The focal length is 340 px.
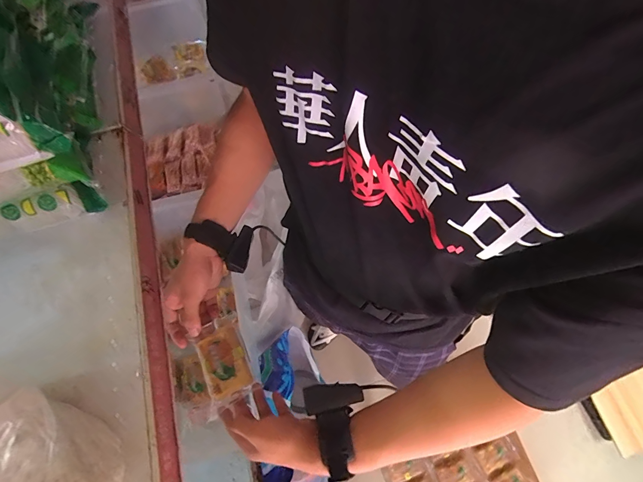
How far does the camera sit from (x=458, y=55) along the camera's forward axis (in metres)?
0.18

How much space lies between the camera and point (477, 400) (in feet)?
1.13

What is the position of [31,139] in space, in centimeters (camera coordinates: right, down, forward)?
(-26.5, -9.2, 30.8)

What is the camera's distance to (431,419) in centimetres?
35.3

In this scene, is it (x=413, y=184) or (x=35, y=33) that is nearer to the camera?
(x=413, y=184)

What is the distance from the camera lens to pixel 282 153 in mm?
342

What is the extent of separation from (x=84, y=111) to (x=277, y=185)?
405 millimetres

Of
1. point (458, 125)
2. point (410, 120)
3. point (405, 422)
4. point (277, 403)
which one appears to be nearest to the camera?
point (458, 125)

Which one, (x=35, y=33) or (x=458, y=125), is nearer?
(x=458, y=125)

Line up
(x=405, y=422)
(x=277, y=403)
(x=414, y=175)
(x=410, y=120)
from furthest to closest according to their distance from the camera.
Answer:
(x=277, y=403), (x=405, y=422), (x=414, y=175), (x=410, y=120)

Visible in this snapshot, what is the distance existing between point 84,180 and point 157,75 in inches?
26.11

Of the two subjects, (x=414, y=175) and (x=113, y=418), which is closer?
(x=414, y=175)

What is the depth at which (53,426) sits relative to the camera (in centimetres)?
27.6

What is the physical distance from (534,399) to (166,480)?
35.9cm

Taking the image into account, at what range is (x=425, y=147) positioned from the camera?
23.0cm

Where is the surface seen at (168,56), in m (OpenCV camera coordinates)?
(-0.415, -0.502, 0.915)

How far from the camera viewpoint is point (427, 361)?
2.140ft

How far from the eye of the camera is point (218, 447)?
2.083ft

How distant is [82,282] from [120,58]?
1.132ft

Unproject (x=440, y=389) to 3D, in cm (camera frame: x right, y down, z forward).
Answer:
(13.1, 16.4, 37.2)

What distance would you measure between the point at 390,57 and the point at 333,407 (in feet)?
1.19

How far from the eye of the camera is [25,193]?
36.2cm

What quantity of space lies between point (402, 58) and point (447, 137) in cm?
5.6
